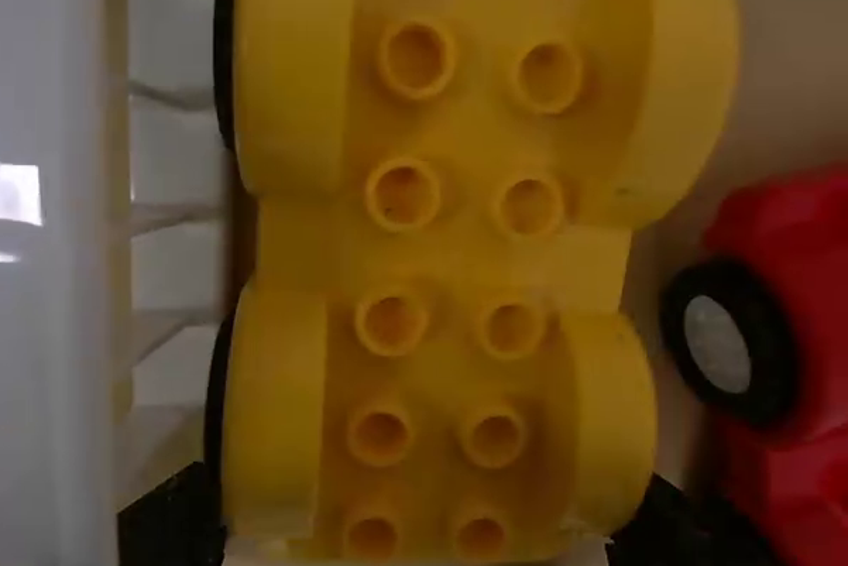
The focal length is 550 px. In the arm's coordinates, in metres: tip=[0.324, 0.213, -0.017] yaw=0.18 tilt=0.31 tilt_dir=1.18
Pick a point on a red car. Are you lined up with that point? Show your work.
Red car: pixel (820, 304)
Going straight down, the gripper lands at: (411, 494)
Offset right in the picture ≈ 0.056 m
Offset up in the picture ≈ 0.036 m
Picture right, in the arm's axes = (cos(yaw), sin(yaw)) = (cos(0.18), sin(0.18)) = (0.984, 0.179)
Picture up, in the arm's axes = (-sin(yaw), cos(yaw)) = (-0.179, 0.984)
Move = offset right * picture right + offset up * picture up = 0.056 * (0.984, 0.179) + 0.036 * (-0.179, 0.984) = (0.049, 0.045) m
New position = tip + move = (0.324, 0.213) + (0.049, 0.045) = (0.373, 0.258) m
Length of the move = sqrt(0.049^2 + 0.045^2) = 0.067 m
Lined up (within 0.02 m)? 0.067 >= 0.02, so no
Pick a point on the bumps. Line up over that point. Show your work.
Bumps: pixel (405, 192)
Going straight down, the gripper lands at: (411, 494)
Offset right in the picture ≈ -0.003 m
Offset up in the picture ≈ 0.051 m
Picture right, in the arm's axes = (cos(yaw), sin(yaw)) = (cos(0.18), sin(0.18)) = (0.984, 0.179)
Picture up, in the arm's axes = (-sin(yaw), cos(yaw)) = (-0.179, 0.984)
Move = offset right * picture right + offset up * picture up = -0.003 * (0.984, 0.179) + 0.051 * (-0.179, 0.984) = (-0.012, 0.050) m
New position = tip + move = (0.324, 0.213) + (-0.012, 0.050) = (0.312, 0.263) m
Length of the move = sqrt((-0.012)^2 + 0.050^2) = 0.051 m
Lined up already (within 0.02 m)? 0.051 >= 0.02, so no
